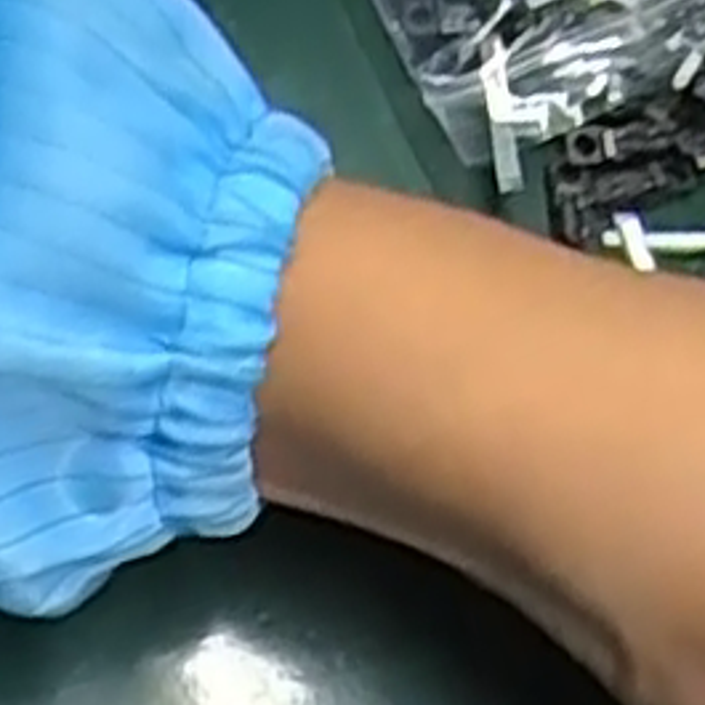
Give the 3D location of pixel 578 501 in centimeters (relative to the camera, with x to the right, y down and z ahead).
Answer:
(2.5, 1.6, 18.8)

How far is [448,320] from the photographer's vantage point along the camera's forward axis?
0.19 meters

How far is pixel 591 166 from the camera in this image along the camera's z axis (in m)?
0.28

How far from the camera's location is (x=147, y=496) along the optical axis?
0.660 feet

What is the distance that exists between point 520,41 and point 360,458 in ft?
0.35

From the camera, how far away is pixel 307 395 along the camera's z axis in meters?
0.19

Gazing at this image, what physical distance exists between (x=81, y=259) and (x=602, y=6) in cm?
13.3

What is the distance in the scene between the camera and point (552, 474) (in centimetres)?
18.8

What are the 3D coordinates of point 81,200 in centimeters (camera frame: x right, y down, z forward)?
(-3.0, -1.7, 17.8)

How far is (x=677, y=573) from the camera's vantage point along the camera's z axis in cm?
18.6

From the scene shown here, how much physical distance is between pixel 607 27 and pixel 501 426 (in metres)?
0.11

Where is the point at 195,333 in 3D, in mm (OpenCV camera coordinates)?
(-18, -2, 187)

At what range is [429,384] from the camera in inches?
7.44

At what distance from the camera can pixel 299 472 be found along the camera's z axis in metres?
0.21

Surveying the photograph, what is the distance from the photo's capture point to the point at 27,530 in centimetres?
19.5
